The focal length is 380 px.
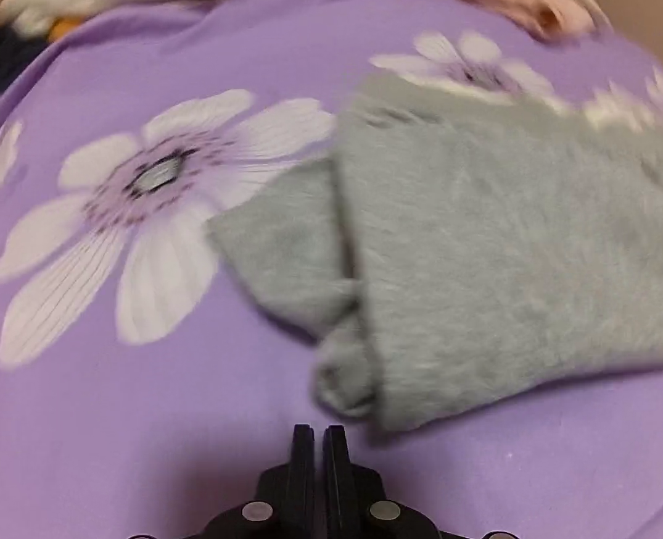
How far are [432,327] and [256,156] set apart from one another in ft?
0.548

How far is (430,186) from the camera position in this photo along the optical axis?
154 millimetres

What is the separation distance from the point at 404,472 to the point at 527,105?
25.3cm

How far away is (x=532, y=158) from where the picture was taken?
18.2 centimetres

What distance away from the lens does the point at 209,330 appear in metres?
0.139

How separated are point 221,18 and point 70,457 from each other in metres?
0.492

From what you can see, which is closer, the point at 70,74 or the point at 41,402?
the point at 41,402

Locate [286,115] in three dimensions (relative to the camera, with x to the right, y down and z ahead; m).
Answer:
(-0.032, -0.117, 0.270)

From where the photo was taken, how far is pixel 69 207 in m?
0.210

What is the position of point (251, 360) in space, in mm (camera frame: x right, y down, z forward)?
(-28, 32, 130)

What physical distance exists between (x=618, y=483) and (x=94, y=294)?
0.777 feet

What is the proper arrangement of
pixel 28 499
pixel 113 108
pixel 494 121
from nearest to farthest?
pixel 28 499 < pixel 494 121 < pixel 113 108

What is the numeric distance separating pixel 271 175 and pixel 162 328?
109mm

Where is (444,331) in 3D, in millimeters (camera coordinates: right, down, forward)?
(33, 17, 107)

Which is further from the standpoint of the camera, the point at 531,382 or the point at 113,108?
the point at 113,108

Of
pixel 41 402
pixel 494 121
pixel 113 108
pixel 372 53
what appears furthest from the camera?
pixel 372 53

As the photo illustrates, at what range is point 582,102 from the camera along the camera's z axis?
362 millimetres

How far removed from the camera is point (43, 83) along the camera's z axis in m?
0.307

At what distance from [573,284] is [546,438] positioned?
59 mm

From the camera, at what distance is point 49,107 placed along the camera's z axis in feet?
0.959

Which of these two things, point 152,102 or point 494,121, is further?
point 152,102

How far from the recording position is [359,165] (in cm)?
16.1

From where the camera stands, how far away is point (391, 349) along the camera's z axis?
4.05 inches
